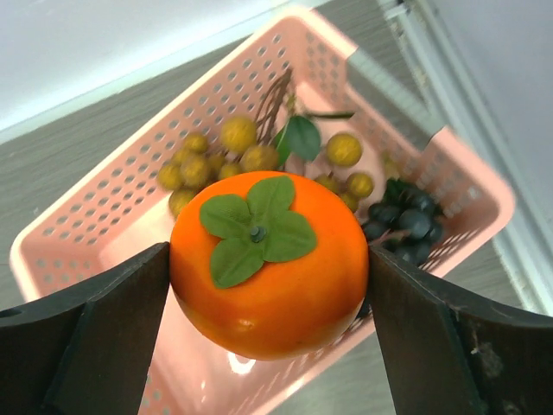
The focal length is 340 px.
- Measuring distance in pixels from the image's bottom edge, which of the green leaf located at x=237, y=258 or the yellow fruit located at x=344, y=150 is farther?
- the yellow fruit
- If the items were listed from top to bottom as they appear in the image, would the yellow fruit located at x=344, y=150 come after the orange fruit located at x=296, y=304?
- no
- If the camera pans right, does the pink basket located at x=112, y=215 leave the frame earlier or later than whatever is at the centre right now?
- earlier
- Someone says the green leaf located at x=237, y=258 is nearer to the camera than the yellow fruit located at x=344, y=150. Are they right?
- yes
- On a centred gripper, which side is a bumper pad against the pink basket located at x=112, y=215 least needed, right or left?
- right
